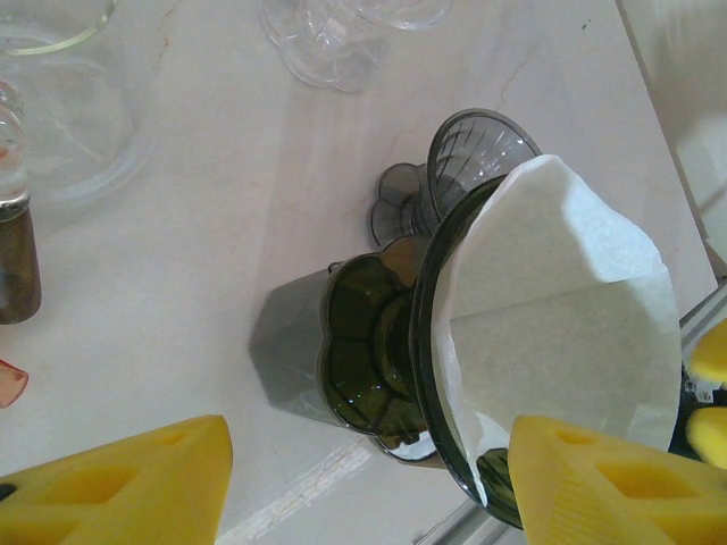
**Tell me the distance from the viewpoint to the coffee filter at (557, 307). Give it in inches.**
~6.2 inches

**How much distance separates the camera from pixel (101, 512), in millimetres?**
~58 millimetres

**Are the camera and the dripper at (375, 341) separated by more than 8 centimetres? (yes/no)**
yes

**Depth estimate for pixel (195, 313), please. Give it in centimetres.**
~24.7 centimetres

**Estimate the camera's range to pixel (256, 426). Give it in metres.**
~0.253 metres

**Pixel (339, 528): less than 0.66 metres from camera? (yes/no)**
yes

